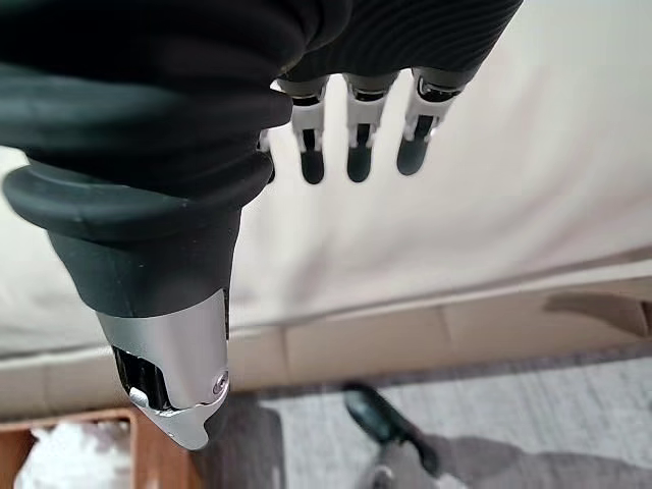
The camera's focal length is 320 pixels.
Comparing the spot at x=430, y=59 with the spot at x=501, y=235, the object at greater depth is the spot at x=501, y=235.
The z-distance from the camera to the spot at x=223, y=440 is 649mm.
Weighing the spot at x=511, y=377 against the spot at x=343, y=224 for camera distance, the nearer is the spot at x=343, y=224.
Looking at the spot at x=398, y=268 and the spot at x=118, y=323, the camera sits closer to the spot at x=118, y=323.
